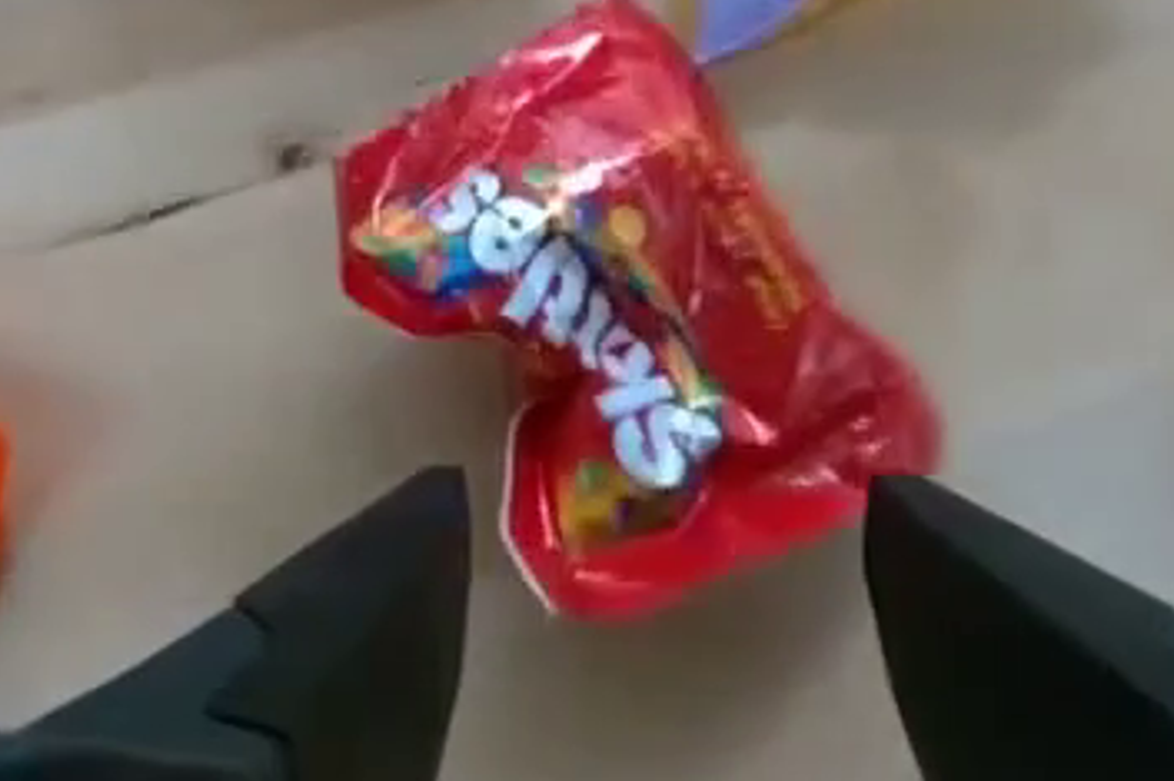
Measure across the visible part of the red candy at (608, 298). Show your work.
Real span ≈ 7.1 cm
Edge pixels: (470, 78), (769, 554)
Apparent span = sqrt((769 - 470)^2 + (554 - 78)^2) = 562 px
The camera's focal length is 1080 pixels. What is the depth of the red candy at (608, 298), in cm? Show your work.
Depth = focal length * real span / apparent span = 1080 * 7.1 / 562 = 13.6 cm
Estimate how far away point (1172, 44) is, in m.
0.16
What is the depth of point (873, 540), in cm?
10.3
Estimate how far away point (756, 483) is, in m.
0.14
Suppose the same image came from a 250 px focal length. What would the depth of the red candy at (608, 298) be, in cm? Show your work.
Depth = focal length * real span / apparent span = 250 * 7.1 / 562 = 3.2 cm
